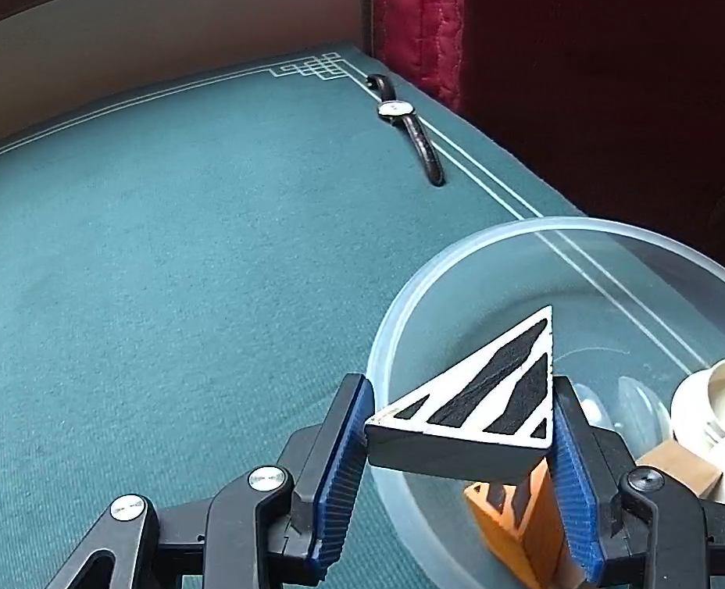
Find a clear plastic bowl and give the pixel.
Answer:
(702, 305)

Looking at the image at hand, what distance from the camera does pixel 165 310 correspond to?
24.6 cm

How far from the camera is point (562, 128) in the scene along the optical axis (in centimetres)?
45.7

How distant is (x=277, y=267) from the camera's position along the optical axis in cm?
26.7

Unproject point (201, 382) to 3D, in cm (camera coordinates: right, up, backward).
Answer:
(-7.7, -4.2, -21.6)

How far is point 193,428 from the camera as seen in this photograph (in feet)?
0.66

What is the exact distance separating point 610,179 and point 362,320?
49.1 cm

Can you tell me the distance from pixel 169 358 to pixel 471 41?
1.089ft

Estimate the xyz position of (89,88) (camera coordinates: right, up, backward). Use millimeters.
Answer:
(-323, 220, -445)

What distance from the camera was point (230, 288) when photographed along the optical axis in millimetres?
257

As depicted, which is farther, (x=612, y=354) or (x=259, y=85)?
(x=259, y=85)

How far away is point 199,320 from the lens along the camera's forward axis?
0.24 meters

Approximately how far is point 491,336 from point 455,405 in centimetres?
13.8

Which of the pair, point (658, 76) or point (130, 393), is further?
point (658, 76)

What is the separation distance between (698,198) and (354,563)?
3.159 ft

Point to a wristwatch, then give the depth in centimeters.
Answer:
[408, 126], 34.6 centimeters

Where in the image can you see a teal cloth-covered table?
(140, 264)

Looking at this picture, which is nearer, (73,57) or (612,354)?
(612,354)

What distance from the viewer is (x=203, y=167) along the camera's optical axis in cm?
33.8

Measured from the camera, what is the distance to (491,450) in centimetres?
9.8
